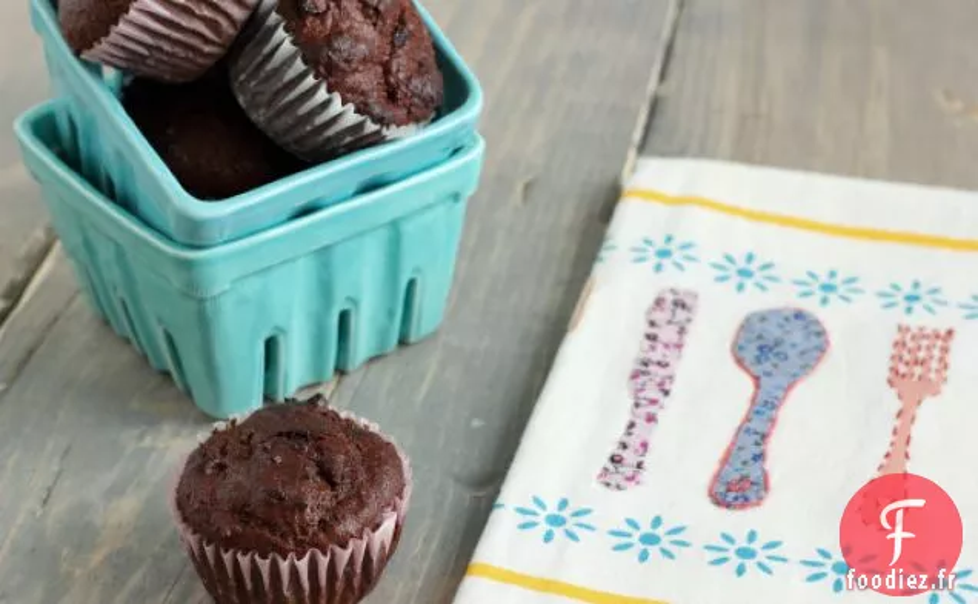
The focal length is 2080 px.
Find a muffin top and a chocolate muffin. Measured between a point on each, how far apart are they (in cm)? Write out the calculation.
Muffin top: pixel (289, 481), depth ≈ 61.6 cm
Chocolate muffin: pixel (206, 137), depth ≈ 66.8 cm
Offset in the image plane ≈ 11.1 cm
Depth offset = 66.8 - 61.6 = 5.2 cm
Distance = sqrt(offset in the image plane^2 + depth offset^2) = sqrt(11.1^2 + 5.2^2) = 12.3 cm
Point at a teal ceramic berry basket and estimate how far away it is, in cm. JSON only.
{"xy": [260, 275], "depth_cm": 66.3}
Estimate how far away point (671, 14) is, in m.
0.942
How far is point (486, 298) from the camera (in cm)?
76.0
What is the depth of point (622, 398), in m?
0.702
